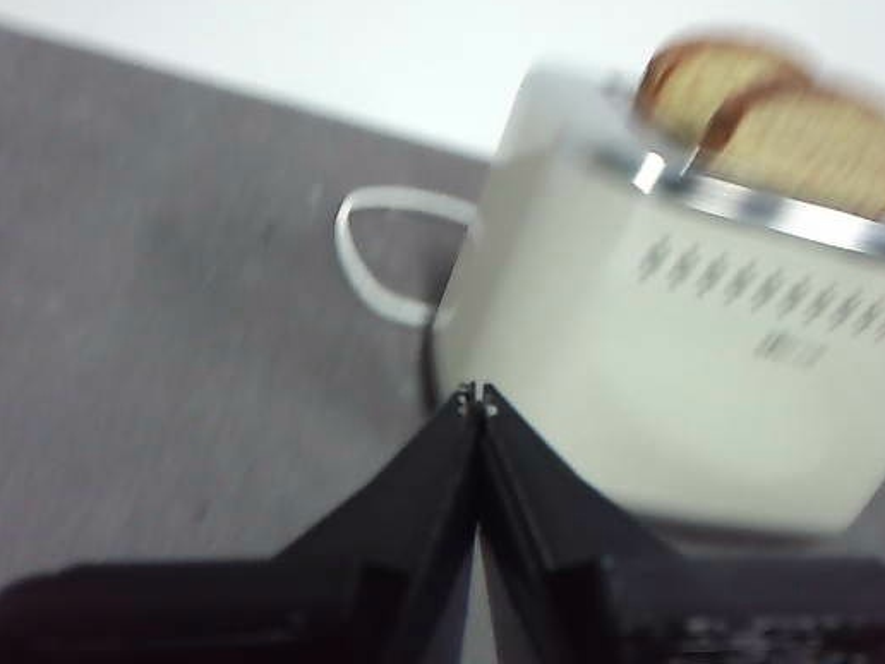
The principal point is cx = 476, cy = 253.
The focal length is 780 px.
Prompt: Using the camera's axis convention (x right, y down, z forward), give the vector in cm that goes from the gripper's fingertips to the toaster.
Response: (10.8, 2.7, 21.0)

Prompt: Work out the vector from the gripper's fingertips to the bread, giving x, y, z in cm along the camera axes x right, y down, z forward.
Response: (14.0, -7.0, 19.7)

